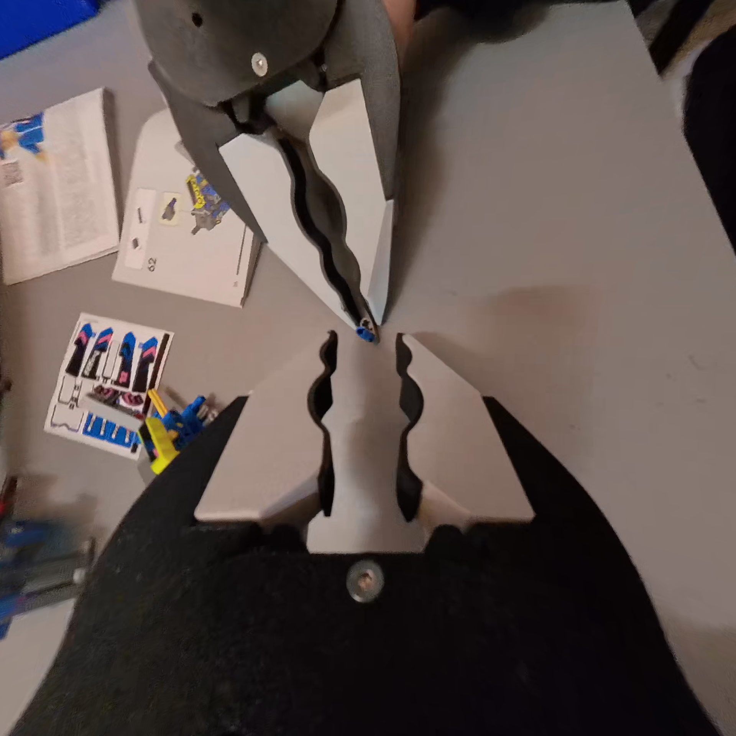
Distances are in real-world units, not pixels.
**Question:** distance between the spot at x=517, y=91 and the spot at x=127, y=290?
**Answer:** 0.283 m

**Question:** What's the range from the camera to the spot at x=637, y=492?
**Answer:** 0.147 m

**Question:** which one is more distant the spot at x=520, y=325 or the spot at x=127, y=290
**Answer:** the spot at x=127, y=290

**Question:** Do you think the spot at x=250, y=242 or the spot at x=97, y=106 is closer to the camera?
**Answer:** the spot at x=250, y=242

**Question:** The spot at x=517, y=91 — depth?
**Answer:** 0.184 m

